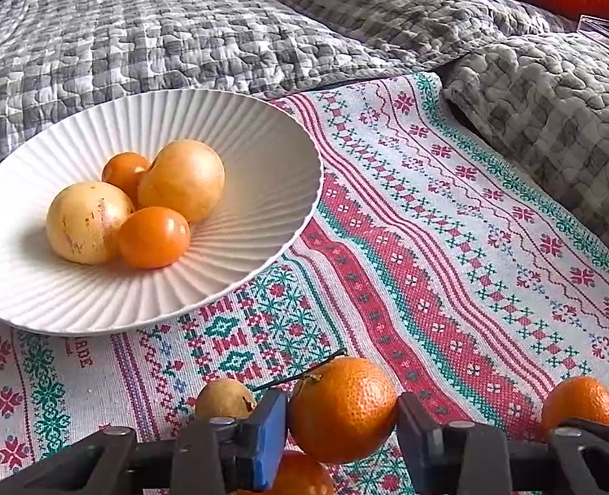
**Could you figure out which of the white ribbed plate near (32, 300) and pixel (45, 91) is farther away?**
pixel (45, 91)

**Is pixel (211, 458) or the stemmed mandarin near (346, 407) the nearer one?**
pixel (211, 458)

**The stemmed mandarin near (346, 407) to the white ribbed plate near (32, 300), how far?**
15.8 cm

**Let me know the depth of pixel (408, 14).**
42.8 cm

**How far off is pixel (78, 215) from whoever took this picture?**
22.5 cm

